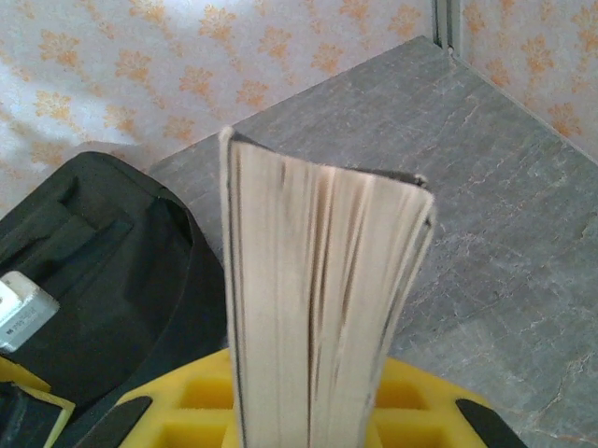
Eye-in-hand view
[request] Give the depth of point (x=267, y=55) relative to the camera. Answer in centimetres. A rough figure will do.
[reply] The distance between the lens and point (x=267, y=55) is 59 centimetres.
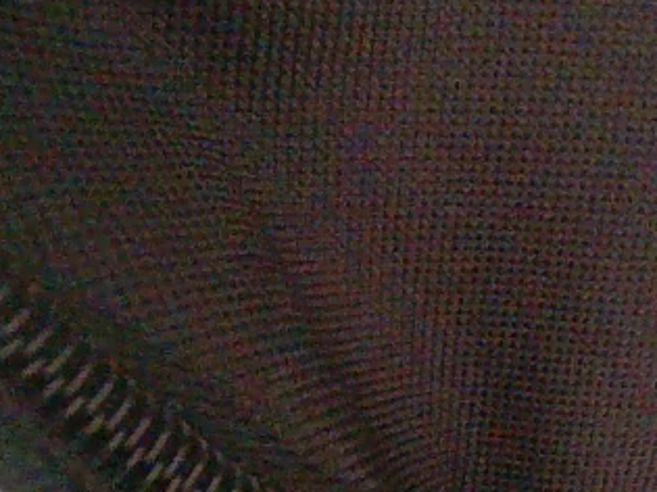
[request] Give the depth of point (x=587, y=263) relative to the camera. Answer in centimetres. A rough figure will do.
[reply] The distance between the lens and point (x=587, y=263) is 13 centimetres.
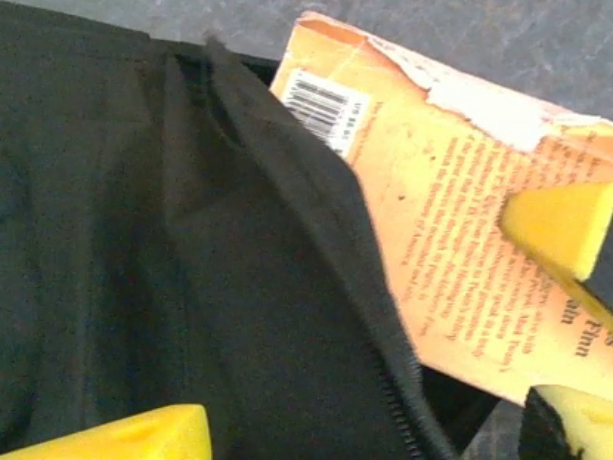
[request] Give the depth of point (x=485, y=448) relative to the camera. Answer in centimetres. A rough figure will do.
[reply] The distance between the lens and point (x=485, y=448) is 42 centimetres.
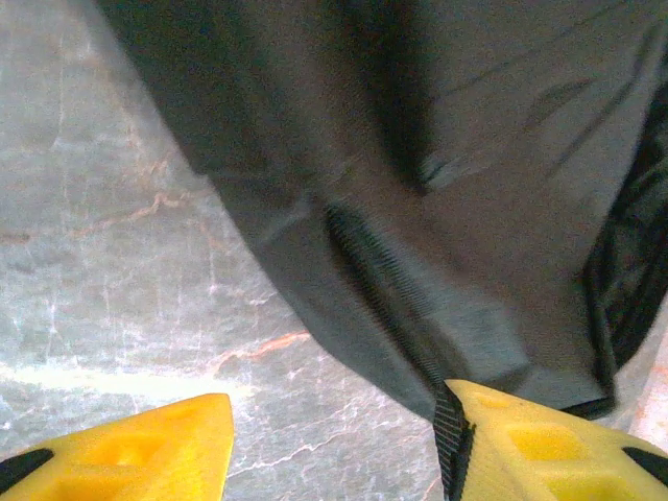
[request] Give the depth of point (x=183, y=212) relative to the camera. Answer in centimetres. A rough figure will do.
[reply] The distance between the lens and point (x=183, y=212) is 20 centimetres.
